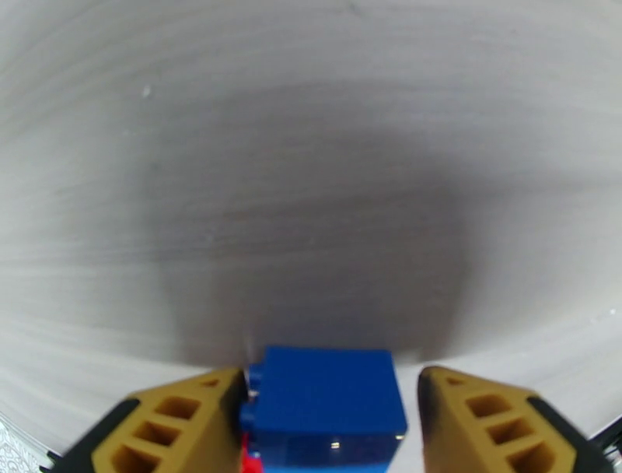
camera range gap the point at (333, 199) over the point at (172, 459):
3.4cm
lens-to-point at (92, 218) distance:
7.5cm
the point at (54, 259) distance from lens:
8.0cm
camera range to the point at (410, 66):
6.5cm
the point at (568, 152) distance to camera:
7.1cm
est. distance the point at (333, 199) to the point at (172, 459):
6.7cm
